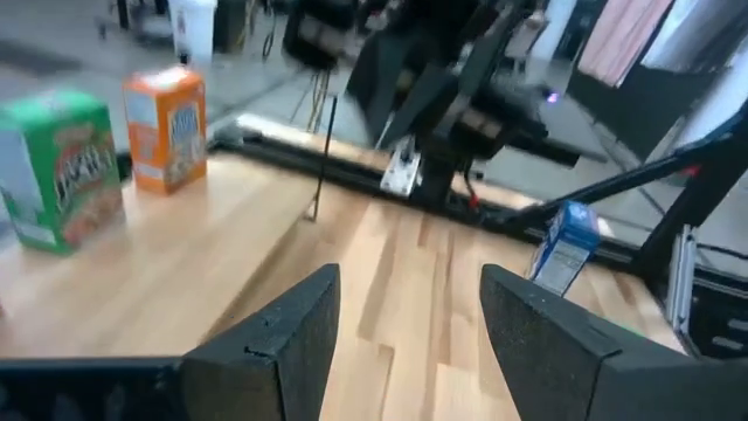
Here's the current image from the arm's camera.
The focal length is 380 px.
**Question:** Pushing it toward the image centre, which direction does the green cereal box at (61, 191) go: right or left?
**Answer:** Right.

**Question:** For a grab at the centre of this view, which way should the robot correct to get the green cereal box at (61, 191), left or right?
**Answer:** Left.

